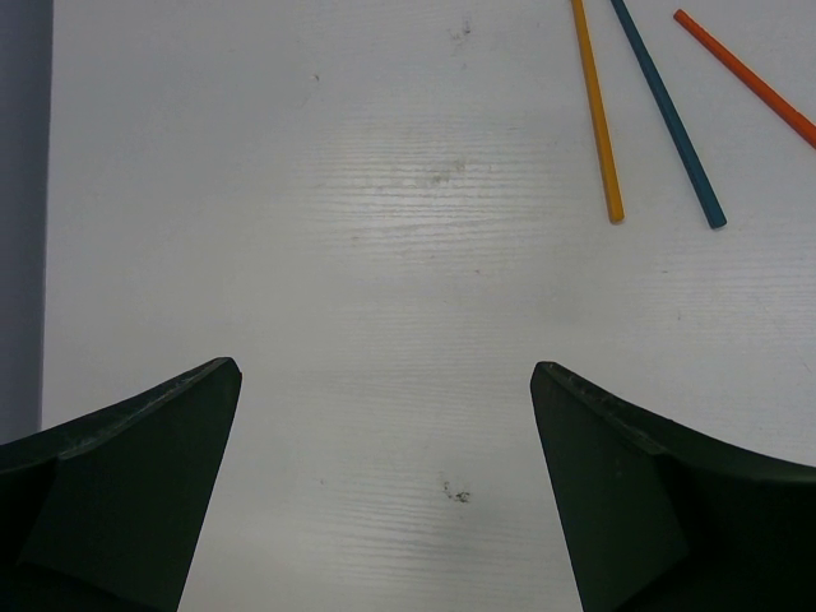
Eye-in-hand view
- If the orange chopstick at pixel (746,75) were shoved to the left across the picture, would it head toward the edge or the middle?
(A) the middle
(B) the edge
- (A)
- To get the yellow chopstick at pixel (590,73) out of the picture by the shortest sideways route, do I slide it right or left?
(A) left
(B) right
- (B)
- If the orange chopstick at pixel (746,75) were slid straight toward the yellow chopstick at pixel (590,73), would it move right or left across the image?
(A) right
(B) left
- (B)
